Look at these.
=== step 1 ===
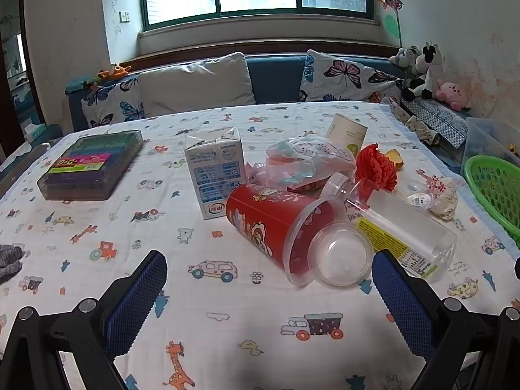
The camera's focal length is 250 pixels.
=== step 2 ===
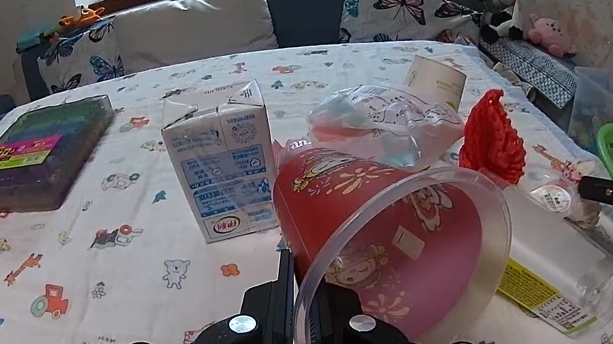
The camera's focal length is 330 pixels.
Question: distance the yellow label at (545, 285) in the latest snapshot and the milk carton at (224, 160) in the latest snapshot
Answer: 8.3in.

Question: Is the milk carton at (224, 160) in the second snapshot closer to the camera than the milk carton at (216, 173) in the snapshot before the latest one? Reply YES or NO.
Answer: YES.

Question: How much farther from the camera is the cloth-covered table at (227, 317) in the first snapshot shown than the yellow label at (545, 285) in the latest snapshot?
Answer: 2.7in.

